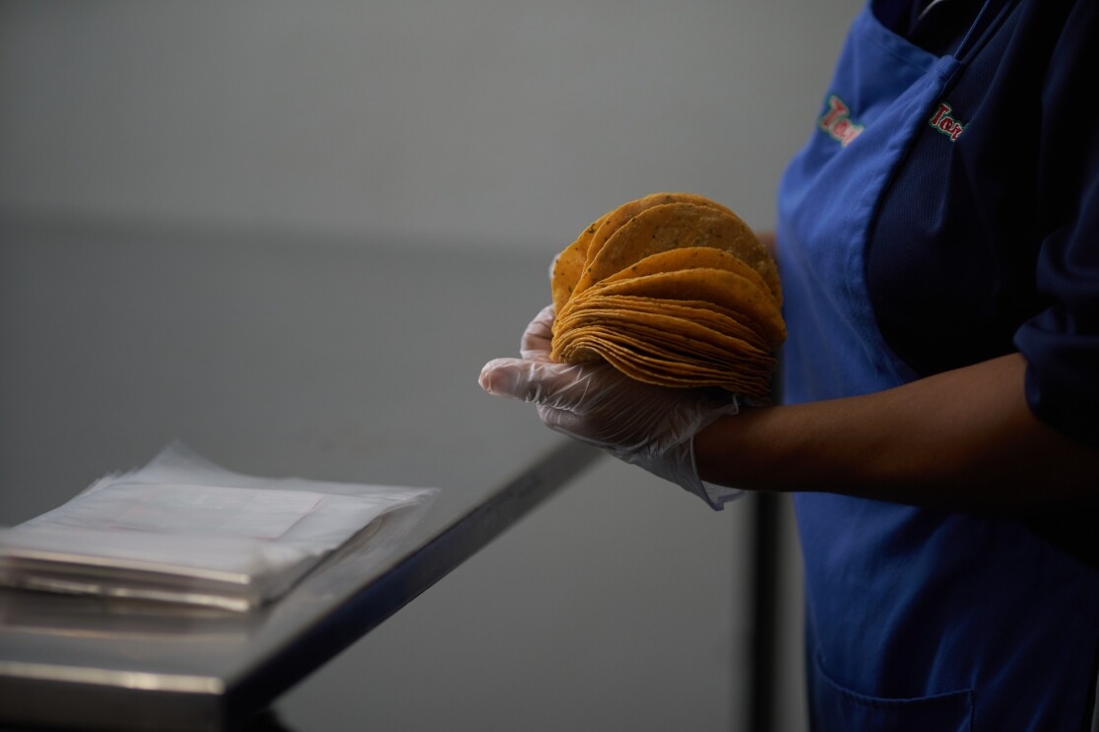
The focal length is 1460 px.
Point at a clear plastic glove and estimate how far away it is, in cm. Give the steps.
Location: (614, 409)
Endpoints: (490, 361), (739, 491)
Apparent size = sqrt((739 - 490)**2 + (491 - 361)**2) = 281 px
Actual size ~ 17.6 cm
Distance from the camera = focal length * actual size / apparent size = 1460 * 17.6 / 281 = 91.4 cm
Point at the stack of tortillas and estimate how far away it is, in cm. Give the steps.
Location: (672, 297)
Endpoints: (552, 266), (784, 325)
Apparent size = sqrt((784 - 552)**2 + (325 - 266)**2) = 239 px
Actual size ~ 14.5 cm
Distance from the camera = focal length * actual size / apparent size = 1460 * 14.5 / 239 = 88.6 cm
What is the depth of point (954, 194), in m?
0.90
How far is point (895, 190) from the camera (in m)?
0.94
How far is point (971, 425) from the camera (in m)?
0.81
